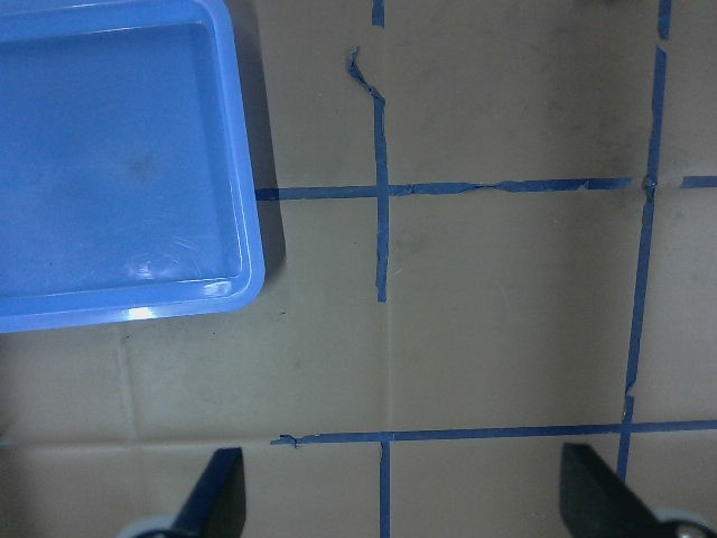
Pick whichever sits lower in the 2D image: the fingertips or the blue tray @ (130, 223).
The fingertips.
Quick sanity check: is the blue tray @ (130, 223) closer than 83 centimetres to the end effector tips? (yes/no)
Yes.
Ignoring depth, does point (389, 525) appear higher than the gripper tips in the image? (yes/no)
No.
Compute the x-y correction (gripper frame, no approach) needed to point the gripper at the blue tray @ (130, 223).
21.8 centimetres to the left and 7.0 centimetres up.
